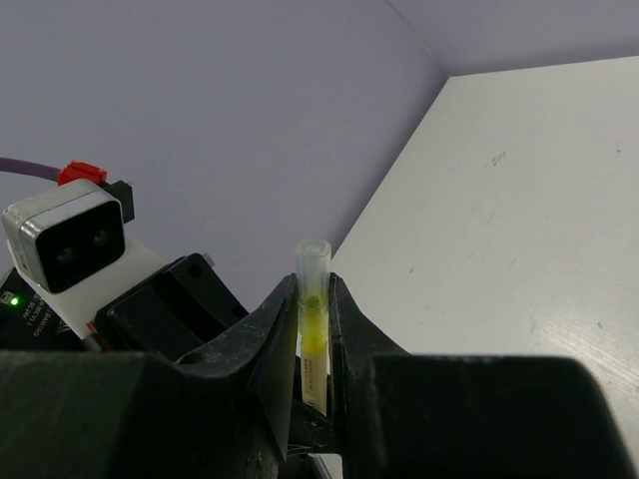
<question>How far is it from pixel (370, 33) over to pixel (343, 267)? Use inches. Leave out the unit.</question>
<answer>17.9</answer>
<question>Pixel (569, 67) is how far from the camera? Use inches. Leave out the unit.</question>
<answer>22.8</answer>
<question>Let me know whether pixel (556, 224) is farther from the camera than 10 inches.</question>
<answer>Yes.</answer>
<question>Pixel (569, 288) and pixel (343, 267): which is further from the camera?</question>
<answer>pixel (343, 267)</answer>
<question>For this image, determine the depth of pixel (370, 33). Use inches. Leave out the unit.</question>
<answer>29.5</answer>
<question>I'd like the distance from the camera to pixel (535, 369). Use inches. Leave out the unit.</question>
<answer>1.3</answer>
